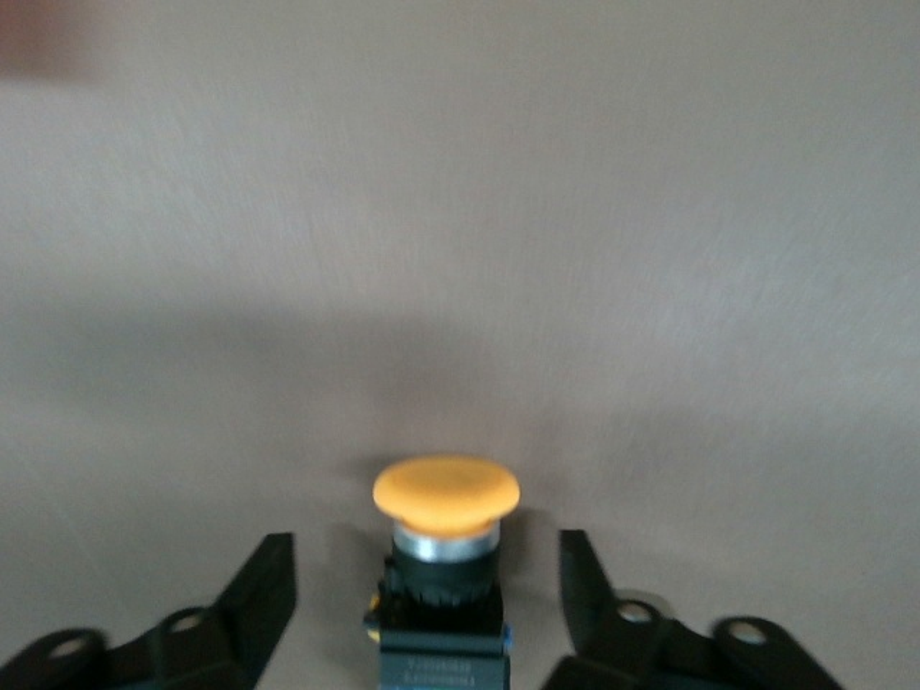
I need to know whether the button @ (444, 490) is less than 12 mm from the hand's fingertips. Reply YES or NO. NO.
